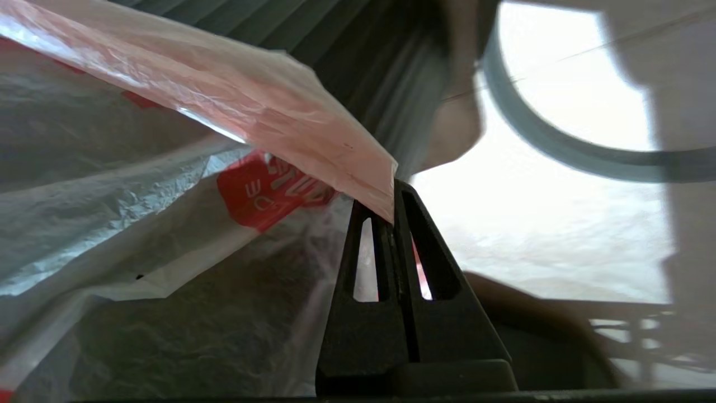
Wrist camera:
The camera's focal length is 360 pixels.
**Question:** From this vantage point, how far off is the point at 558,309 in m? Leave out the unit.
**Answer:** 0.500

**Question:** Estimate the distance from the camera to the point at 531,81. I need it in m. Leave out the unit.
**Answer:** 0.268

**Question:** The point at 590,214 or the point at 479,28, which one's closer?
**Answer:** point at 479,28

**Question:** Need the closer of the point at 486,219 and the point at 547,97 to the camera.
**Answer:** point at 547,97

